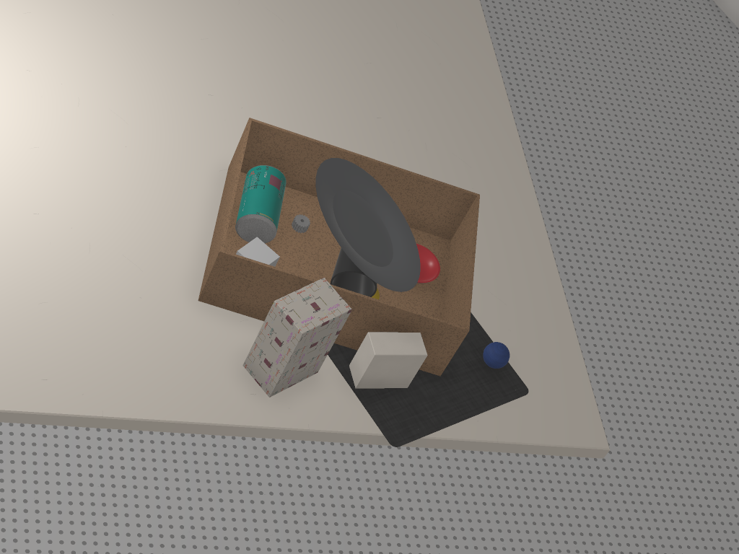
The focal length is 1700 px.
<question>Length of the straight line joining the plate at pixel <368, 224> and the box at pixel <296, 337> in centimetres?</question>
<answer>32 centimetres</answer>
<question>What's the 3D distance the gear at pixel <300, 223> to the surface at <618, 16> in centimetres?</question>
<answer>222 centimetres</answer>
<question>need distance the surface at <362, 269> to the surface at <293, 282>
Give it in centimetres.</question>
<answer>11 centimetres</answer>
